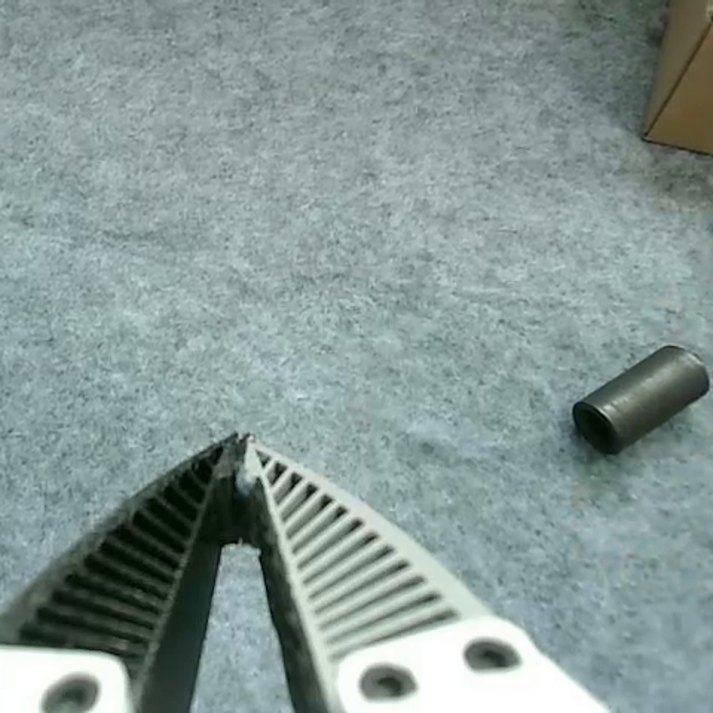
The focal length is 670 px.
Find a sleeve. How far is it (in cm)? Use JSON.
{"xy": [639, 395], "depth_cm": 18.9}
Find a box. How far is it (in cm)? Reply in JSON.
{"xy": [703, 76], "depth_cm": 21.4}
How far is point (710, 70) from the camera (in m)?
0.211
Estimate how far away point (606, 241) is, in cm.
22.8
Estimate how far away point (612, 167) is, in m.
0.241
